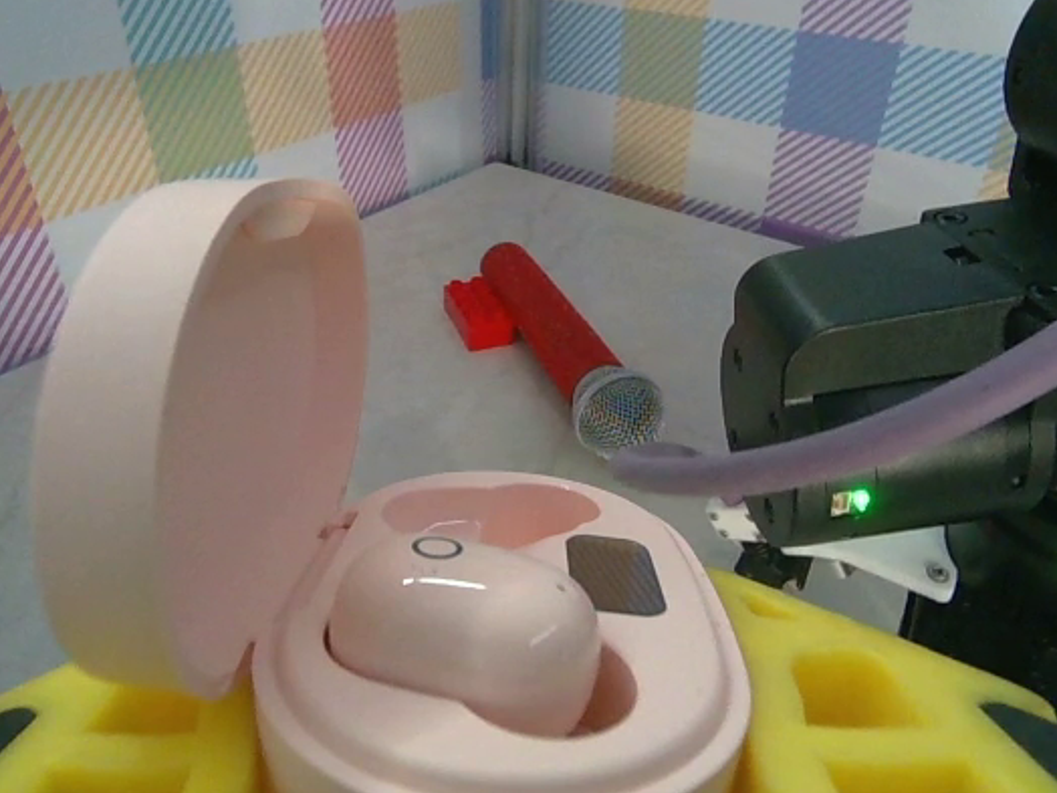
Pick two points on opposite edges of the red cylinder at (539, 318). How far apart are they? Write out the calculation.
Real size ~ 3.8 cm
Edges: (522, 331), (567, 298)
Size in the image = sqrt((567 - 522)**2 + (331 - 298)**2) = 56 px
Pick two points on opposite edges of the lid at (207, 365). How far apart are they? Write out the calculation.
Real size ~ 3.5 cm
Edges: (149, 685), (241, 182)
Size in the image = sqrt((241 - 149)**2 + (685 - 182)**2) = 511 px
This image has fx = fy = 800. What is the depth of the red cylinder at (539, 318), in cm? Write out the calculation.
Depth = focal length * real size / size in the image = 800 * 3.8 / 56 = 54.3 cm
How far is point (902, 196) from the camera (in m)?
0.697
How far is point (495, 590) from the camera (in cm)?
5.9
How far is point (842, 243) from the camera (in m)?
0.190
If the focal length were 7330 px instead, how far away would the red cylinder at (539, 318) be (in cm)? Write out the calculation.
Depth = focal length * real size / size in the image = 7330 * 3.8 / 56 = 497.4 cm
